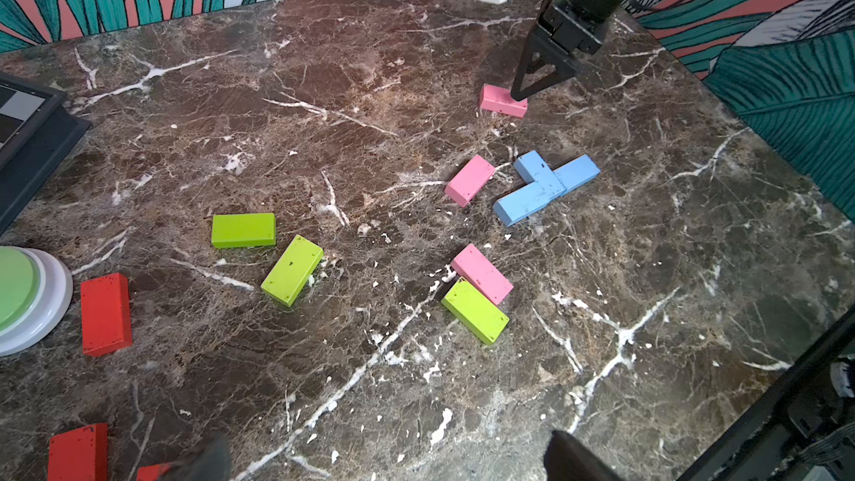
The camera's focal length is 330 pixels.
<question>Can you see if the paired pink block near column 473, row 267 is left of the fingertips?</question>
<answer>no</answer>
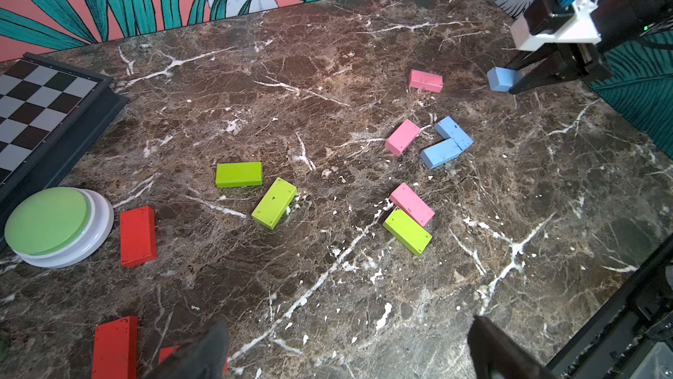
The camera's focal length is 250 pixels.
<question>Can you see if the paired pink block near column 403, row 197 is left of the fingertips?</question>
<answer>no</answer>
